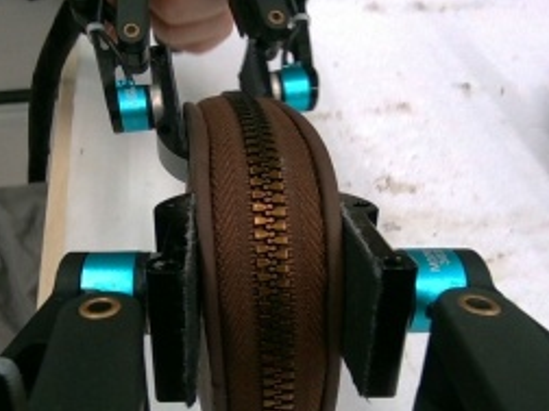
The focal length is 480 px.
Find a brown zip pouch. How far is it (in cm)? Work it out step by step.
Position in the image: (260, 168)
Edge pixels: (203, 304), (340, 297)
Size in pixels = sqrt((340 - 203)^2 + (304 - 297)^2) = 137 px
Physical size: about 2.7 cm
Distance = focal length * physical size / size in pixels = 480 * 2.7 / 137 = 9.5 cm
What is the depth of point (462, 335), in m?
0.068
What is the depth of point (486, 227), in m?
0.233
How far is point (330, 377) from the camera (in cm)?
10.1
